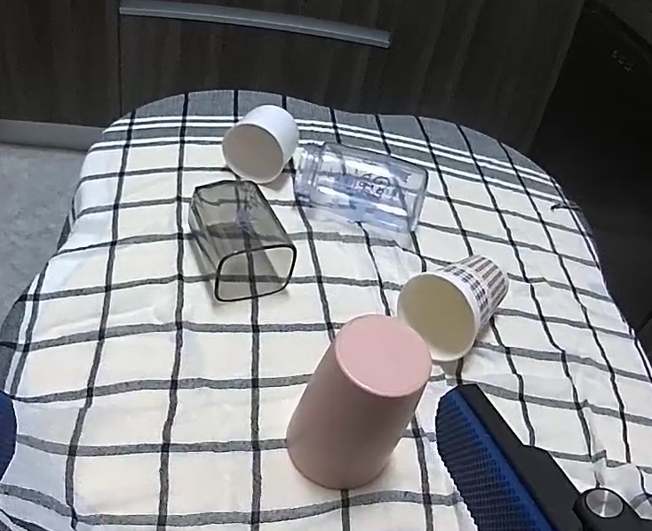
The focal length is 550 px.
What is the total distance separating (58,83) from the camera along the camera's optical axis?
1142 millimetres

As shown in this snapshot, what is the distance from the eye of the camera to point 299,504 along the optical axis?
1.093 ft

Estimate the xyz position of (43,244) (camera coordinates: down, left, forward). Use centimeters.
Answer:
(-4.3, 61.2, 107.3)

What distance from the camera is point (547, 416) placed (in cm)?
42.6

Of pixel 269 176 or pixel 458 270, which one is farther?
pixel 269 176

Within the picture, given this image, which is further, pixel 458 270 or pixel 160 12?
pixel 160 12

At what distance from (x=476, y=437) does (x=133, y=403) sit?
1.011 ft

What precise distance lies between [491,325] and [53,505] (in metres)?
0.39

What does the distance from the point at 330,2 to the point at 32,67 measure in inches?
28.34

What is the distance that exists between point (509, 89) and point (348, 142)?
0.73 m

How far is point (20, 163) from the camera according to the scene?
4.045ft

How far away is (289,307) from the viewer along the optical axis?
456 mm

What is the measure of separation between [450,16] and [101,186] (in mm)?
886

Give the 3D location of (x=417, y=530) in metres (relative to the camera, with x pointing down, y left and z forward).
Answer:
(0.178, -0.068, 0.337)

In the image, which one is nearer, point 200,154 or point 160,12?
point 200,154

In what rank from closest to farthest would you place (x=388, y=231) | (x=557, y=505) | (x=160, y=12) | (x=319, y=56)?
1. (x=557, y=505)
2. (x=388, y=231)
3. (x=160, y=12)
4. (x=319, y=56)

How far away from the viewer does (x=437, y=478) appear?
36.9 centimetres

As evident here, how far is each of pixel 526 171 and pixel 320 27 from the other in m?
0.61

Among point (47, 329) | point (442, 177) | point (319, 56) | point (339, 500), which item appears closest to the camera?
point (339, 500)

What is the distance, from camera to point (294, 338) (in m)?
0.43

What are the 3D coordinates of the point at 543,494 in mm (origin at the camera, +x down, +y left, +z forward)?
(39, -39, 83)

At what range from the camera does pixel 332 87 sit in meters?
1.20

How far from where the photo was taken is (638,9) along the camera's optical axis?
2.679ft
